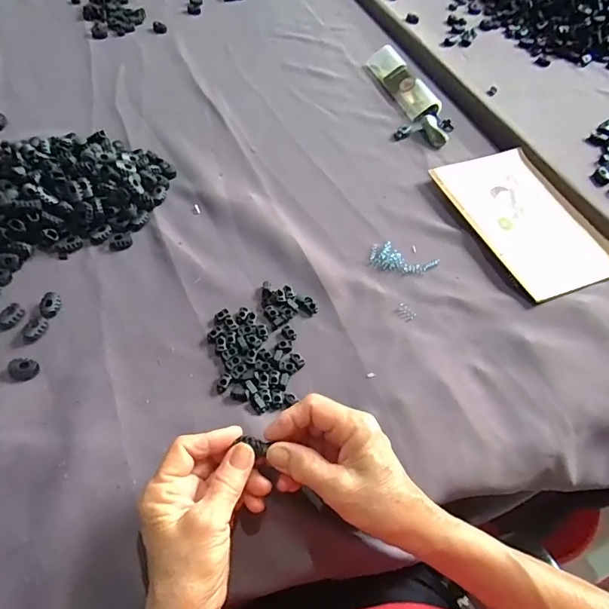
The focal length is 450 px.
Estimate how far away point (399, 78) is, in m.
0.646
